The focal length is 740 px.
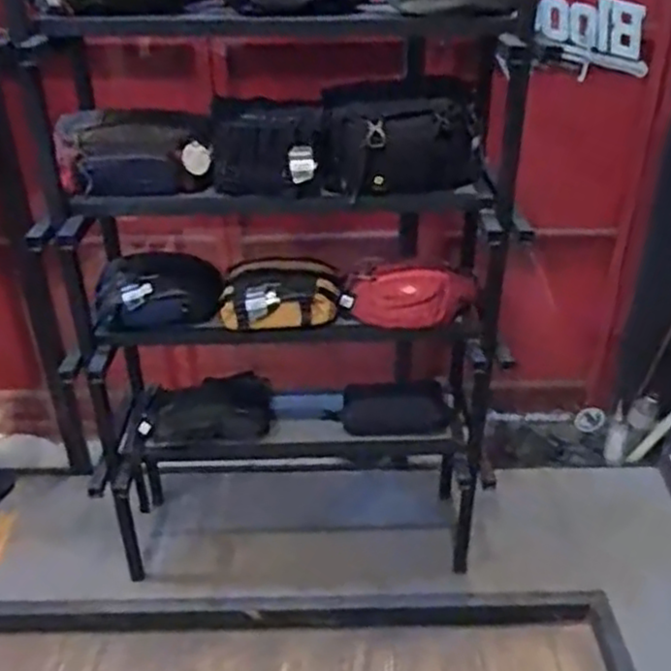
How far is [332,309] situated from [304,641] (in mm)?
831

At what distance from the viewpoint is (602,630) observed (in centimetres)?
178.3

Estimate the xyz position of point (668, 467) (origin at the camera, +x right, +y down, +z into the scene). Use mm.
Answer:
(957, 380, 2094)

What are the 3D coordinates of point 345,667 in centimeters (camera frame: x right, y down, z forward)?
(2.4, 77.9, 172.4)

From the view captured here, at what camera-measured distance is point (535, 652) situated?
1.723 metres

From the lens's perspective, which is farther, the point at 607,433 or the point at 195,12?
the point at 607,433

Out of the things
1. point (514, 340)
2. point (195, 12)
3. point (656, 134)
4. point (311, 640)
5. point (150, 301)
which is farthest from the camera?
point (514, 340)

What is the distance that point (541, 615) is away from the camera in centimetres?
179.9

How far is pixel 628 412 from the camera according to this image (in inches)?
88.93

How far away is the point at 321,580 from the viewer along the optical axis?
189.3 cm

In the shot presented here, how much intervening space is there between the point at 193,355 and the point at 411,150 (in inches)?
46.32

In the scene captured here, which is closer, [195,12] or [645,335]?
[195,12]

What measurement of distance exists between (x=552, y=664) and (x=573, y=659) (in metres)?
0.058

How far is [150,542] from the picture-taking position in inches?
83.45

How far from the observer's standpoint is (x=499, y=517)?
1.924 m

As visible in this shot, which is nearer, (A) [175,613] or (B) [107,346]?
(B) [107,346]

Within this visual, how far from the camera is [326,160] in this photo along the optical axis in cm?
138.8

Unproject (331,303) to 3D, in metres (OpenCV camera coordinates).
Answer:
(-0.009, -0.068, 1.554)

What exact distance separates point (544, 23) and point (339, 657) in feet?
4.962

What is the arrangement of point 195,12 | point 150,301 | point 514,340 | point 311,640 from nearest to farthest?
point 195,12 < point 150,301 < point 311,640 < point 514,340

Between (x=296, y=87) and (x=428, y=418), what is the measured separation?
3.053 feet

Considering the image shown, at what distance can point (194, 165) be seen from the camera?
1376 millimetres

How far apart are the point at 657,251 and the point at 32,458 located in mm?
1944
